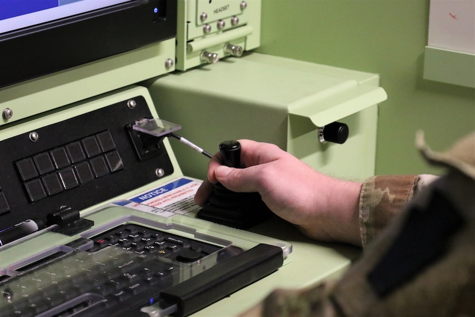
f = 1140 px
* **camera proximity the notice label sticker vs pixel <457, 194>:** Pixel <457, 194>.
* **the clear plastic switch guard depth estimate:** 1.3 m.
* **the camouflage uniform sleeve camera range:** 1.2 m.
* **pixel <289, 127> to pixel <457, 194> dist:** 0.6 m.
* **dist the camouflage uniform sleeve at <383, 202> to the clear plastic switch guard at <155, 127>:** 0.3 m.
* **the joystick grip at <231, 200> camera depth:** 1.2 m.
